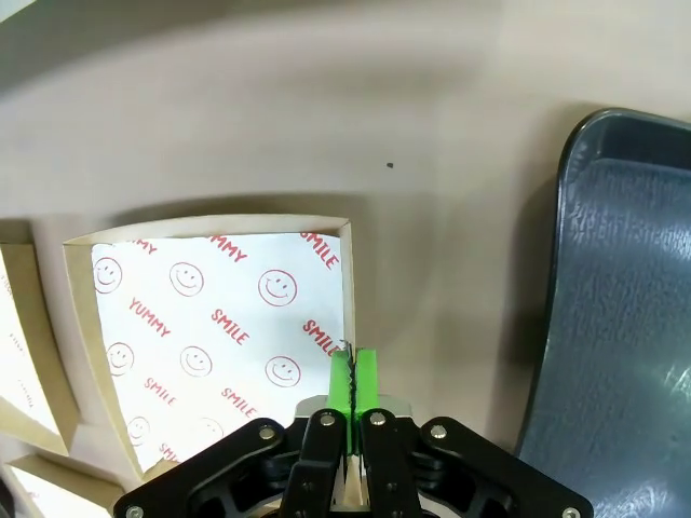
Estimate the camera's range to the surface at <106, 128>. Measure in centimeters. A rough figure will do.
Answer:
16
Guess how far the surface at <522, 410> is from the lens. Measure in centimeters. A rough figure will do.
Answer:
18
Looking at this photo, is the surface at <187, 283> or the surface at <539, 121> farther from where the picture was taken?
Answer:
surface at <187, 283>
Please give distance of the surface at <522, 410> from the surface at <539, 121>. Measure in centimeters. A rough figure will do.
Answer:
14
